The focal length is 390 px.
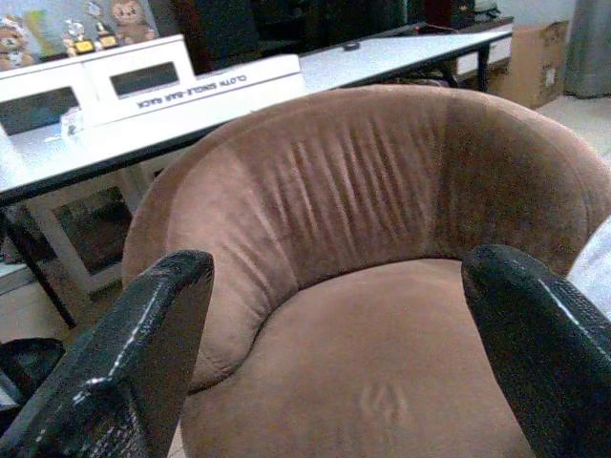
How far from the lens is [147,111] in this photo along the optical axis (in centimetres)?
111.8

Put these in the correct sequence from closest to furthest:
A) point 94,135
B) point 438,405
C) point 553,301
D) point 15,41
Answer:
point 553,301, point 438,405, point 94,135, point 15,41

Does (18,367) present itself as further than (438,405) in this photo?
Yes

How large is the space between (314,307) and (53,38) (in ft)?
4.587

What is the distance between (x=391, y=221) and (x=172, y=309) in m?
0.788

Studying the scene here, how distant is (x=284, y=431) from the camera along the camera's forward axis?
0.554m

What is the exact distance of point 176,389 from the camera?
0.077 meters

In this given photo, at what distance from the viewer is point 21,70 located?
1.197m

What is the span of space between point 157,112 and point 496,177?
0.897m

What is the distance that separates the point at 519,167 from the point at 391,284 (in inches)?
12.69

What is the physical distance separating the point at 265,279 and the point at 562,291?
71.5 centimetres

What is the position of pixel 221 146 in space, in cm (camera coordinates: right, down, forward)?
(-17.3, -16.3, 77.7)

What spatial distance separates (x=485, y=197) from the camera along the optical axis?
2.472ft

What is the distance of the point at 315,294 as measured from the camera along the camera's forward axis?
0.823 meters

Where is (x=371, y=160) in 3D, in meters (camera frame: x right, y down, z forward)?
(0.134, -0.141, 0.818)

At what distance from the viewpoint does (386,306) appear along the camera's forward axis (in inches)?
28.76

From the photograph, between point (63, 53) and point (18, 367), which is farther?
point (63, 53)

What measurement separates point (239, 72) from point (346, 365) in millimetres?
941

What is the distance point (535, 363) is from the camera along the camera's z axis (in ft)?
0.236

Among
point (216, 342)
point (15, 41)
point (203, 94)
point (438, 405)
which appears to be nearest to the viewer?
point (438, 405)

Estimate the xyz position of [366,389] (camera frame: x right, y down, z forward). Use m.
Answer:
(0.086, 0.238, 0.572)

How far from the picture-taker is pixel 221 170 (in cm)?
74.8

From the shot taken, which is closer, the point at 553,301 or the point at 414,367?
the point at 553,301
